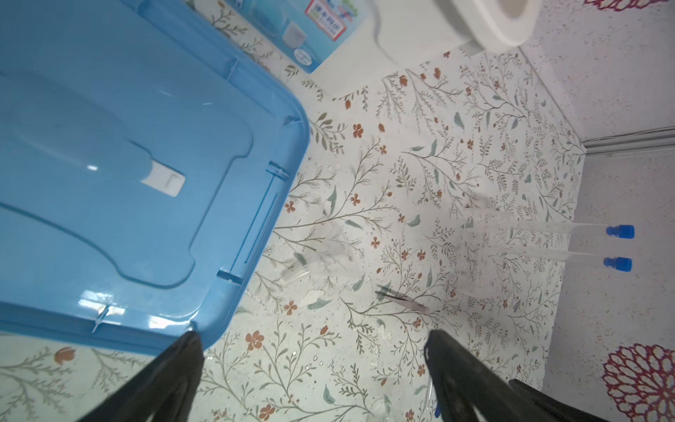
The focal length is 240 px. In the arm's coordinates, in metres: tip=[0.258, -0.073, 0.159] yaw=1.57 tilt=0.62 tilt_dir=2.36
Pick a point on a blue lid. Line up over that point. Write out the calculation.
Blue lid: pixel (109, 146)
Going straight down, the gripper lands at: (244, 259)
Gap right in the image ≈ -0.097 m
Gap up in the image ≈ 0.092 m
Image right, in the arm's axes = (cos(yaw), sin(yaw)) = (cos(1.57), sin(1.57)) = (0.001, 1.000)
Image up, in the arm's axes = (-sin(yaw), cos(yaw)) = (-1.000, 0.001)
Move = gap right × image right + gap up × image up = -0.097 × (0.001, 1.000) + 0.092 × (-1.000, 0.001) = (-0.092, -0.097) m
Goal = tip + move = (0.258, -0.073) + (-0.092, -0.097) = (0.166, -0.170) m
Length of the move = √((-0.092)² + (-0.097)²) = 0.134 m
Lined up before the move (within 0.02 m)? 0.134 ≥ 0.02, so no
